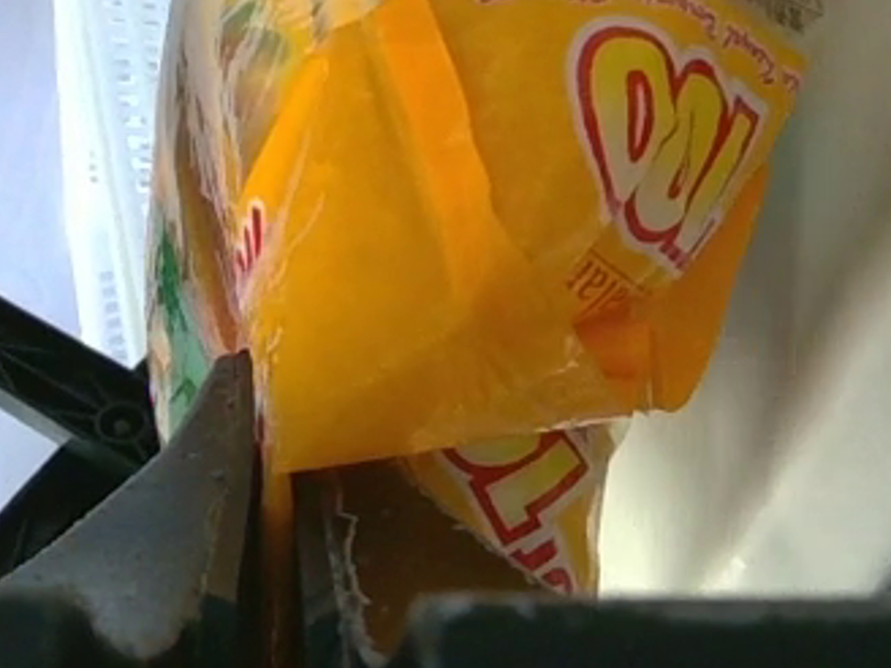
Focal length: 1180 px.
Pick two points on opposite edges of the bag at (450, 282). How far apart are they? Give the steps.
Physical size ≈ 6.6 cm
Endpoints: (156, 214), (711, 343)
Size in the image = √((711 − 156)² + (343 − 214)²) = 570 px
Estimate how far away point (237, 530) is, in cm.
9.0
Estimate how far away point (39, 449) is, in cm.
70.0
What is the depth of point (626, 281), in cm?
11.2
